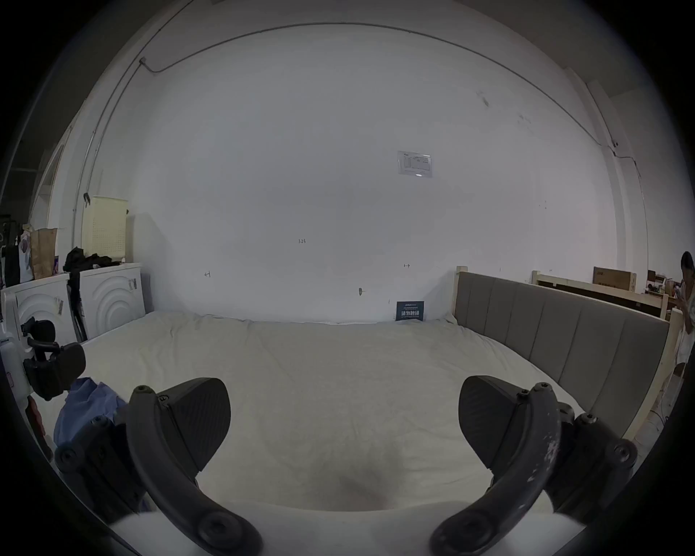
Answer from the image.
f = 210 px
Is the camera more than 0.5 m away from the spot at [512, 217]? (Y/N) Y
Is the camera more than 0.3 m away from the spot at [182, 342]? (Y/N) Y
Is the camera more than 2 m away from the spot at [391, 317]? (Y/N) N
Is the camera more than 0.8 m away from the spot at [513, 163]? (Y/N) Y
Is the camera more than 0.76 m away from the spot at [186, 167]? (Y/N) Y
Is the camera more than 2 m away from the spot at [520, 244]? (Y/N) N
